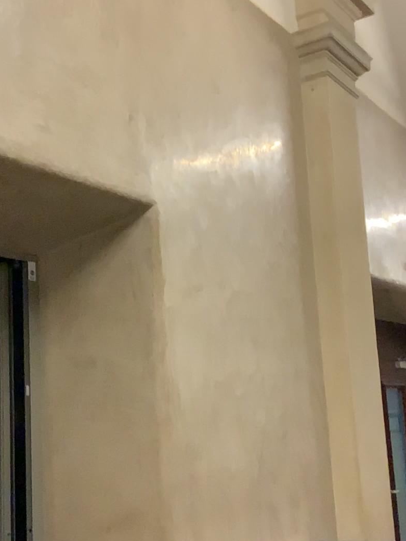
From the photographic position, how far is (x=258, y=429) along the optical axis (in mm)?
4407

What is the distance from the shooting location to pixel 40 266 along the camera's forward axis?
3.94 metres

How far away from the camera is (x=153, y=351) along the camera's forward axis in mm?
3750

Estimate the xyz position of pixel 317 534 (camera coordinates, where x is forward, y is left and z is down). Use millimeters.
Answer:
(4898, -669, 1555)

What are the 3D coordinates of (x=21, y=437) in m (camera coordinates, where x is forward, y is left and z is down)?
(3.80, 0.85, 0.78)

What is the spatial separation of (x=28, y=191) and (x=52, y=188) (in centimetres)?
10

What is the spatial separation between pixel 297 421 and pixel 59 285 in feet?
5.71

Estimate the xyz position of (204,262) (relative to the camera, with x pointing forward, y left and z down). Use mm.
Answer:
(4199, -5, -42)

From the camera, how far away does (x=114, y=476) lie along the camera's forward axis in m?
3.69

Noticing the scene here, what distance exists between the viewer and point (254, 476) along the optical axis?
169 inches

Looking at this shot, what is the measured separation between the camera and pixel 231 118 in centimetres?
467

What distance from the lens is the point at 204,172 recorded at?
4.31 m

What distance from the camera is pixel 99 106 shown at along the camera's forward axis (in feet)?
11.7

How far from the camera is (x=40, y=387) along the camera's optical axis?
3857mm
